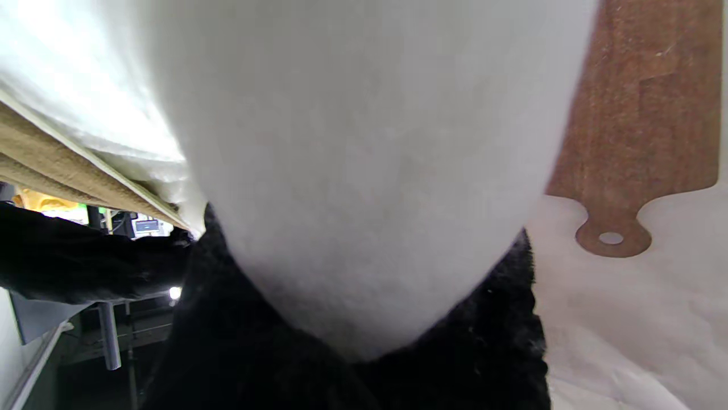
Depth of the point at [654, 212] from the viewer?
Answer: roughly 13.0 in
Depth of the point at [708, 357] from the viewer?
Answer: roughly 12.0 in
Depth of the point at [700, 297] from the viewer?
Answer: roughly 12.1 in
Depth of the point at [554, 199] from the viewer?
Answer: roughly 15.9 in
